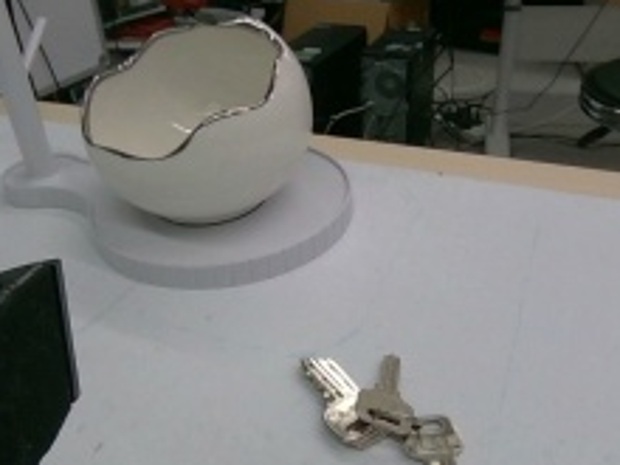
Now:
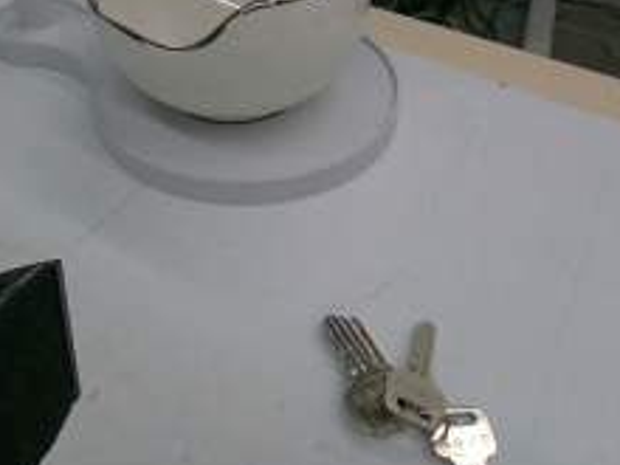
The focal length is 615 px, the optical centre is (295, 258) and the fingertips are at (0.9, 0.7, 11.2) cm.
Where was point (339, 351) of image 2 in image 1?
[315, 386]
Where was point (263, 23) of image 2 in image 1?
[224, 131]
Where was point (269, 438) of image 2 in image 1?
[258, 462]
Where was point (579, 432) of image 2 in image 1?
[537, 424]
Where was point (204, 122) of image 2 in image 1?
[186, 227]
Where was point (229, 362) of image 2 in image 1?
[219, 406]
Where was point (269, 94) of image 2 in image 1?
[236, 192]
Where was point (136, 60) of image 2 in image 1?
[126, 176]
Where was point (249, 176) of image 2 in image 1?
[226, 259]
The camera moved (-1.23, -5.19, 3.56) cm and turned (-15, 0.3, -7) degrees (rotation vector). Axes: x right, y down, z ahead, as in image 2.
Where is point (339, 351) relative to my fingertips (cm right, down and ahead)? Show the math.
Same point in image 1: (315, 386)
Lens distortion: small
Corrected for the turn = (315, 386) rotated by (15, -0.3, 7) degrees = (306, 225)
Disparity in y = 225 − 351 = -126 px
Pixels from centre = 225 − 258 = -33 px
Depth = (focal length × move down − pixels from centre × move ahead) / disparity = (615 × (-5.19) − (-33) × 3.56) / (-126) = (-3191.85 − (-117.48)) / (-126) = -3074.37 / (-126) = 24.4 cm
Right of the camera = (x − centre x) × depth / focal length = (339 − 295) × 24.4 / 615 = 1.7 cm
Down from the camera = (y − centre y) × depth / focal length = (351 − 258) × 24.4 / 615 = 3.7 cm
Offset = (right, down, depth) − fingertips = (1.7, 3.7, 24.4) − (0.9, 0.7, 11.2) = (0.8, 3.0, 13.2) cm
Between the fingers? no
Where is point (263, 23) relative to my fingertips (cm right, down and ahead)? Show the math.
Same point in image 1: (224, 131)
Lens distortion: small
Corrected for the turn = (224, 131) rotated by (15, -0.3, 7) degrees = (242, -60)
Disparity in y = -60 − 23 = -83 px
Pixels from centre = -60 − 258 = -318 px
Depth = (focal length × move down − pixels from centre × move ahead) / disparity = (615 × (-5.19) − (-318) × 3.56) / (-83) = (-3191.85 − (-1132.08)) / (-83) = -2059.77 / (-83) = 24.8 cm
Right of the camera = (x − centre x) × depth / focal length = (263 − 295) × 24.8 / 615 = -1.3 cm
Down from the camera = (y − centre y) × depth / focal length = (23 − 258) × 24.8 / 615 = -9.5 cm
Offset = (right, down, depth) − fingertips = (-1.3, -9.5, 24.8) − (0.9, 0.7, 11.2) = (-2.2, -10.2, 13.6) cm
Between the fingers? no
